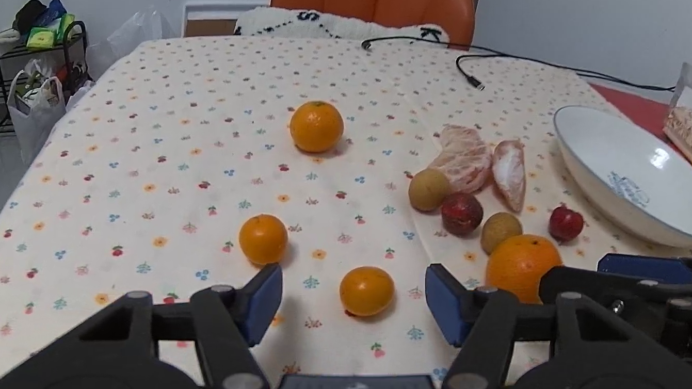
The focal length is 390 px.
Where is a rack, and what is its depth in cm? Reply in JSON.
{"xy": [75, 32], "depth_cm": 127.0}
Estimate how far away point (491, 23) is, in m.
1.616
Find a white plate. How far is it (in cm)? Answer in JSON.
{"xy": [628, 172], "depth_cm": 32.9}
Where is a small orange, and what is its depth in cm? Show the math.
Pixel: (315, 125)
Endpoints: (289, 126), (343, 126)
Span in pixels = 343 - 289 = 54 px
Physical span ~ 3.9 cm
Depth = focal length * physical span / span in pixels = 390 * 3.9 / 54 = 28.2 cm
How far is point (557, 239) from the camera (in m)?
0.239
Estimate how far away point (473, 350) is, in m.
0.072
